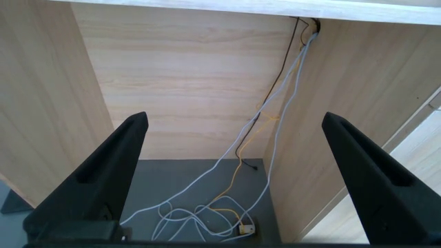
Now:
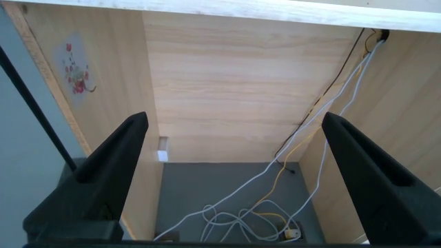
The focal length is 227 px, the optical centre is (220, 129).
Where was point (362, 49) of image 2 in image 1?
[298, 43]
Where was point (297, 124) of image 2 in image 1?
[252, 119]
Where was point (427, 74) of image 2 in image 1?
[344, 64]
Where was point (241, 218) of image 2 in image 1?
[196, 214]
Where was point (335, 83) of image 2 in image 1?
[280, 78]
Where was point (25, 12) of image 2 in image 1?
out of view
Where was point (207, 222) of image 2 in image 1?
[161, 218]
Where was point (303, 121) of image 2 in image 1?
[257, 117]
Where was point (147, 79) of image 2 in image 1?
[85, 74]
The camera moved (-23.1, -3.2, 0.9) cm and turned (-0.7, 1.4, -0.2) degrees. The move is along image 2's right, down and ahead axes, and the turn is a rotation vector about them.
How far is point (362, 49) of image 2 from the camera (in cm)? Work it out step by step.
In image 1: (298, 43)
Lens distortion: small
Without the rotation = (298, 43) rotated by (0.7, -1.4, 0.2) degrees = (293, 41)
Shift in x = 293 - 362 = -69 px
Pixels from centre = 293 - 220 = 73 px
Depth = (focal length · move right - pixels from centre · move ahead) / shift = (227 · (-23.1) - 73 · 0.9) / (-69) = (-5243.7 - 65.7) / (-69) = -5309.4 / (-69) = 76.9 cm
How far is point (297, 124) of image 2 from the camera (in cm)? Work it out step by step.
In image 1: (252, 119)
Lens distortion: small
Without the rotation = (252, 119) rotated by (0.7, -1.4, 0.2) degrees = (246, 116)
Shift in x = 246 - 297 = -51 px
Pixels from centre = 246 - 220 = 26 px
Depth = (focal length · move right - pixels from centre · move ahead) / shift = (227 · (-23.1) - 26 · 0.9) / (-51) = (-5243.7 - 23.4) / (-51) = -5267.1 / (-51) = 103.3 cm
